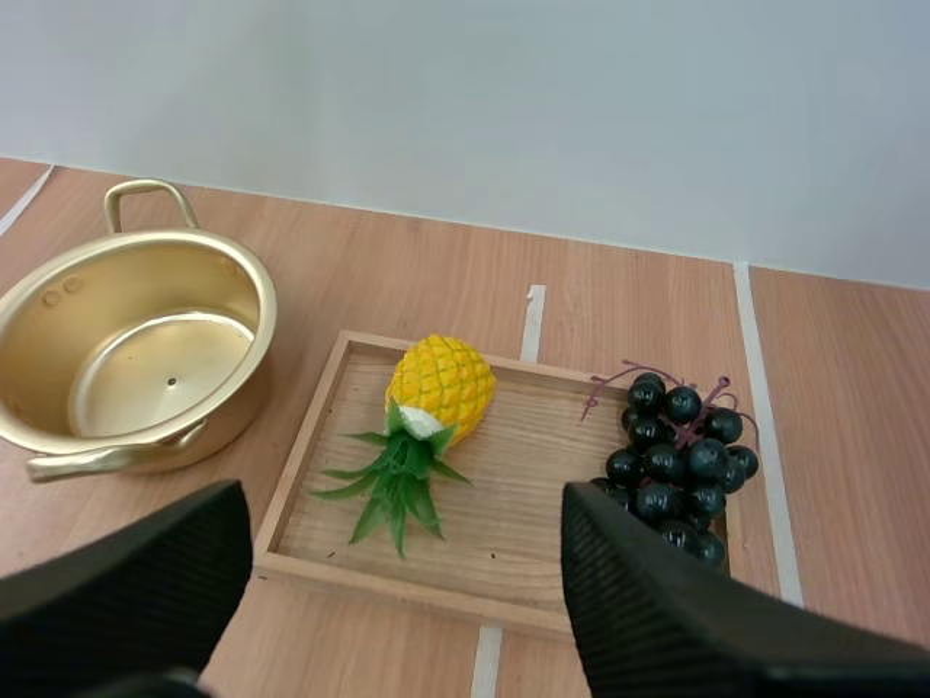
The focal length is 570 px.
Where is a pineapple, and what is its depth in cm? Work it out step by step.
Location: (441, 388)
Opposite edges: (357, 542), (481, 359)
Apparent span = sqrt((481 - 357)^2 + (542 - 359)^2) = 221 px
True span: about 12.2 cm
Distance = focal length * true span / apparent span = 570 * 12.2 / 221 = 31.5 cm
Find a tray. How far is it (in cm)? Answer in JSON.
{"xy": [496, 575], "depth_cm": 31.0}
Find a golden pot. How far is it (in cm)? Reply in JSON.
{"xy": [137, 335], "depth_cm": 39.7}
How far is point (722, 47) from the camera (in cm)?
33.5
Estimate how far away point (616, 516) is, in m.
0.10
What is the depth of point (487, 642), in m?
0.30
